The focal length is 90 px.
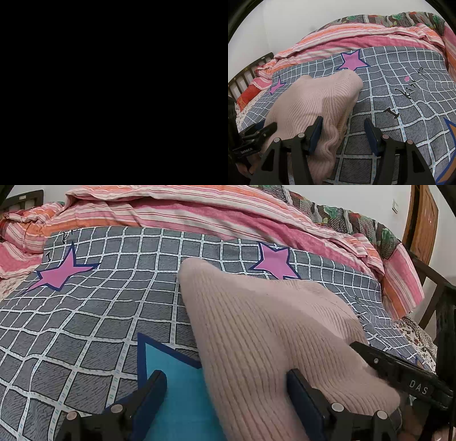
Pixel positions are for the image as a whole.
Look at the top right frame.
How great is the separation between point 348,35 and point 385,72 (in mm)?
222

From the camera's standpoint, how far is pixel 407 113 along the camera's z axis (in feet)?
0.379

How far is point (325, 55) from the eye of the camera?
36.0 cm

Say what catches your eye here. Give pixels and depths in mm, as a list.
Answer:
- gray checked bedsheet (406, 106): 129 mm
- purple star (353, 61): 307 mm

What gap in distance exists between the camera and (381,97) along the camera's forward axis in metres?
0.167

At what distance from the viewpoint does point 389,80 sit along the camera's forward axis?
0.679 feet

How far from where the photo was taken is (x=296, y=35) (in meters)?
0.581

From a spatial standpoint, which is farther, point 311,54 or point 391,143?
point 311,54

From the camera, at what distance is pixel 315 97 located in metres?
0.150

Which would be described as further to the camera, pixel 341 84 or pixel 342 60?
pixel 342 60

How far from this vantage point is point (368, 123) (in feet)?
0.322

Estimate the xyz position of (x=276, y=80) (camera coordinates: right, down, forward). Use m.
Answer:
(-0.456, -0.115, 0.465)

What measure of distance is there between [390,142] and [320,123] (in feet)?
0.268

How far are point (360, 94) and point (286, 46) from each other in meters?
0.979

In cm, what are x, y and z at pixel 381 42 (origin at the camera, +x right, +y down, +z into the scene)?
(14.6, -21.1, 26.8)

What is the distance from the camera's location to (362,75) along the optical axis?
0.263 metres

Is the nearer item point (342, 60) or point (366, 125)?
point (366, 125)

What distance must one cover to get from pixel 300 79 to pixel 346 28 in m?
0.299
